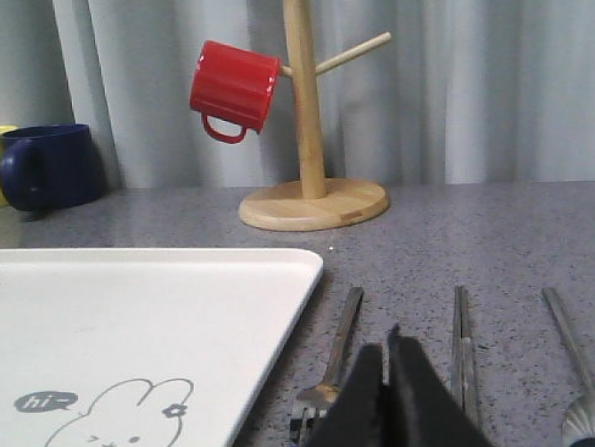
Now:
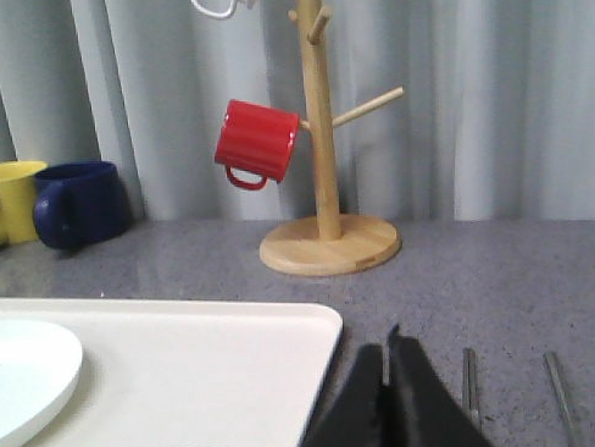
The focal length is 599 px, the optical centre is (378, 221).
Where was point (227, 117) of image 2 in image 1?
[201, 59]
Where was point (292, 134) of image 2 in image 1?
[271, 79]
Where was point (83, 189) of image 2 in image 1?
[52, 149]
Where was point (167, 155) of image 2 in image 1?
[144, 119]
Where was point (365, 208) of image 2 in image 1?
[352, 172]
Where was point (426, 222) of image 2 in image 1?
[416, 186]
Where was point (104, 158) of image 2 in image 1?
[78, 121]
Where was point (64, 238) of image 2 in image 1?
[32, 200]
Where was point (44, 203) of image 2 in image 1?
[9, 159]
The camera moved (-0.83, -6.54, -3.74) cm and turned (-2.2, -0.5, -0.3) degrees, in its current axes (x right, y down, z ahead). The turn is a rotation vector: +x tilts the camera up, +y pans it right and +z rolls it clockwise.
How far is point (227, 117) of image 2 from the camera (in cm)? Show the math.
Match in image 1: (201, 59)
Lens distortion: small
With the camera's turn undone = (201, 59) rotated by (2.2, 0.5, 0.3) degrees = (206, 34)
Parallax in y = 34 - 117 = -83 px
Pixels from centre = 34 - 221 = -187 px
Depth = (focal length * move down - pixels from centre * move ahead) / parallax = (599 * (-6.54) - (-187) * (-3.74)) / (-83) = (-3917.46 - 699.38) / (-83) = -4616.84 / (-83) = 55.6 cm
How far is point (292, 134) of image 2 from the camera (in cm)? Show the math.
Match in image 1: (271, 79)
Lens distortion: small
With the camera's turn undone = (271, 79) rotated by (2.2, 0.5, 0.3) degrees = (276, 54)
Parallax in y = 54 - 134 = -80 px
Pixels from centre = 54 - 221 = -167 px
Depth = (focal length * move down - pixels from centre * move ahead) / parallax = (599 * (-6.54) - (-167) * (-3.74)) / (-80) = (-3917.46 - 624.58) / (-80) = -4542.04 / (-80) = 56.8 cm
